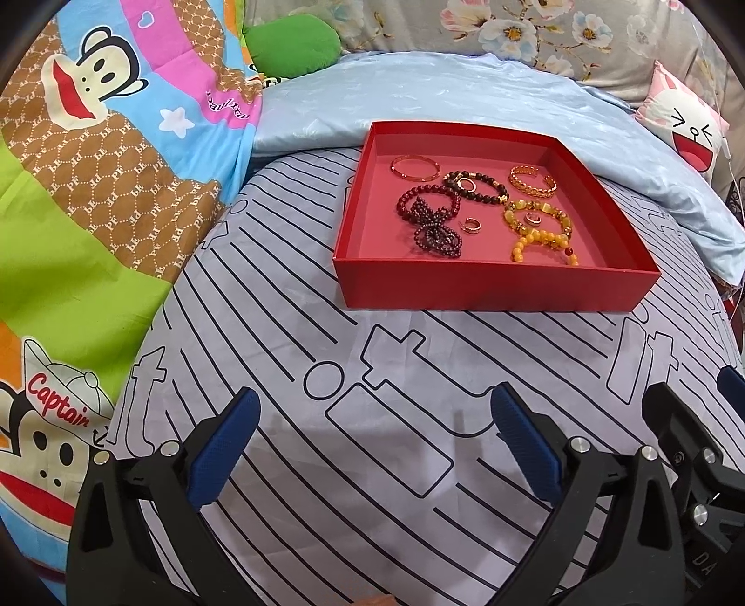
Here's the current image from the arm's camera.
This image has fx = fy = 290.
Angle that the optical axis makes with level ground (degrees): 55
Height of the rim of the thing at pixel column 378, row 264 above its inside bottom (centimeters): 4.9
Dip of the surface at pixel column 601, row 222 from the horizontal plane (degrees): 86
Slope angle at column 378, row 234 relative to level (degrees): 1
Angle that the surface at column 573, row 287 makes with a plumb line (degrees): 1
